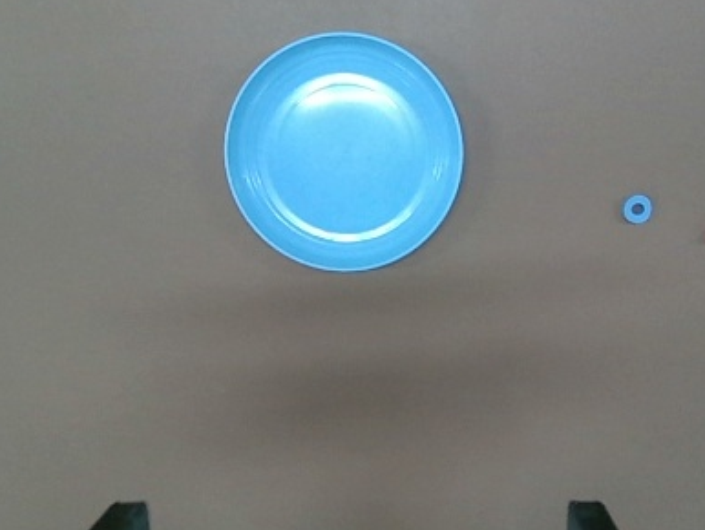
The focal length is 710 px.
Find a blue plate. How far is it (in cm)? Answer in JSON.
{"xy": [346, 150], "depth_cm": 60.5}
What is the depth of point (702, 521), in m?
0.681
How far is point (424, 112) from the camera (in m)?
0.595
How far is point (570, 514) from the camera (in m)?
0.152
